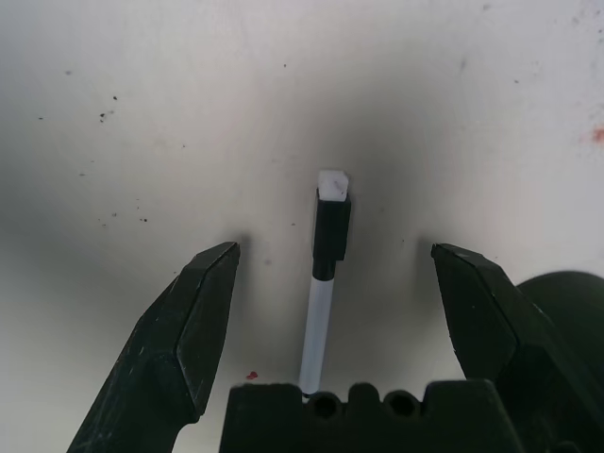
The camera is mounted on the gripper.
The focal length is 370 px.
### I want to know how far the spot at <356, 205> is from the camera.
5.2 inches

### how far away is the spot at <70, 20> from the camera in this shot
4.1 inches

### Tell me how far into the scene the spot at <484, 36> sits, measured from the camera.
4.3 inches

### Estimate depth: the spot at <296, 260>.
5.7 inches

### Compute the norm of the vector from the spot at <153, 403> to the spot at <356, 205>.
3.5 inches

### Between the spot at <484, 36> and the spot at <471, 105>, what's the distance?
0.8 inches

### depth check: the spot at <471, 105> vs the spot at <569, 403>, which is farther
the spot at <471, 105>

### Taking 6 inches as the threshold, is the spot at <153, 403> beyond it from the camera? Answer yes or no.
no

